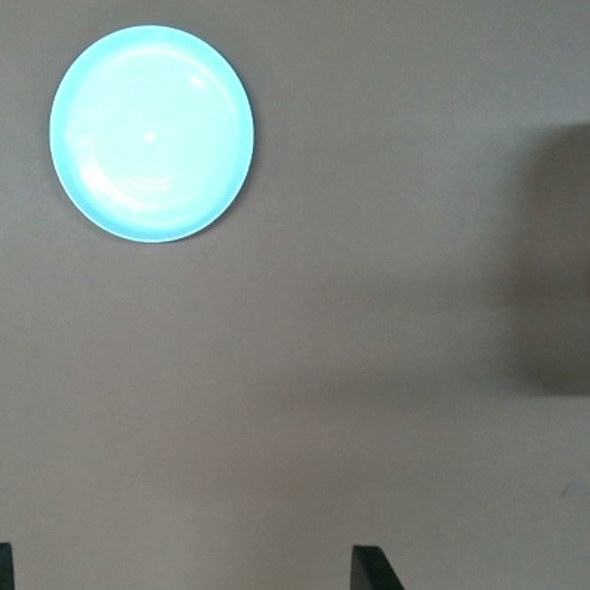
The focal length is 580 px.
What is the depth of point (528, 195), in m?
0.530
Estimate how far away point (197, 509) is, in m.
0.614
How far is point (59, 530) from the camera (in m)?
0.626
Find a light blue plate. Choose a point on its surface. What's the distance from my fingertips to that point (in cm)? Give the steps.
Where the fingertips would meet: pixel (181, 577), depth ≈ 16.4 cm
Light blue plate: pixel (151, 114), depth ≈ 52.1 cm
Ahead = object depth - fingertip depth = 52.1 - 16.4 = 35.7 cm
Right of the fingertips ≈ -5.0 cm
Down from the fingertips ≈ -28.7 cm
Straight-line distance = sqrt(ahead^2 + right^2 + down^2) = sqrt(35.7^2 + (-5.0)^2 + (-28.7)^2) = 46.1 cm
